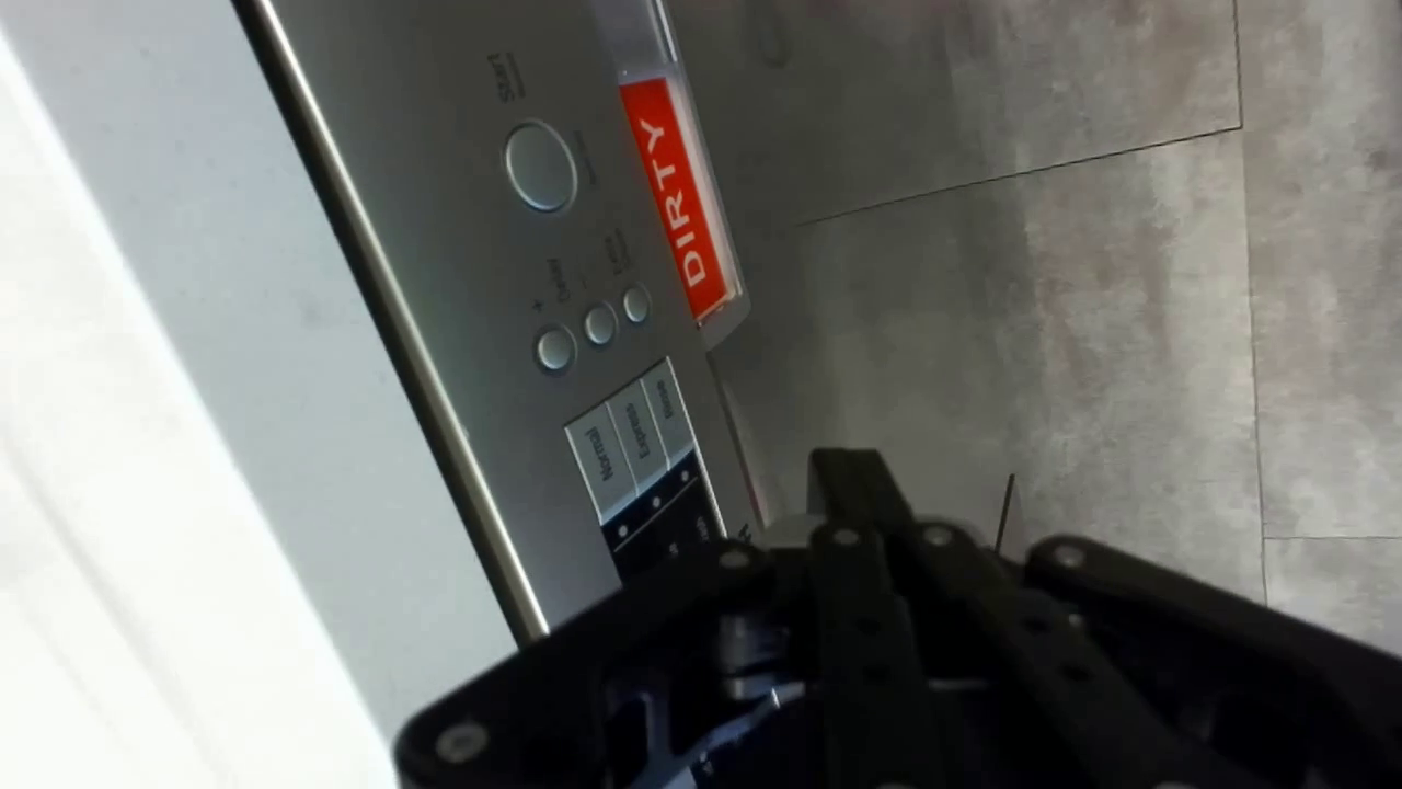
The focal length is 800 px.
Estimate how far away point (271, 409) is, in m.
0.141
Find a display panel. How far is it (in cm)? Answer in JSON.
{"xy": [656, 526], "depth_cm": 22.6}
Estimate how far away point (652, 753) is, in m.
0.104
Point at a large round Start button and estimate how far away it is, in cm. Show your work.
Position in the image: (539, 166)
Endpoints: (520, 125), (562, 209)
Size in the image = √((562 − 520)² + (209 − 125)²) = 94 px
Actual size ≈ 2.2 cm
Depth = focal length × actual size ÷ size in the image = 800 × 2.2 ÷ 94 = 18.7 cm
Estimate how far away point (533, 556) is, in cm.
19.1
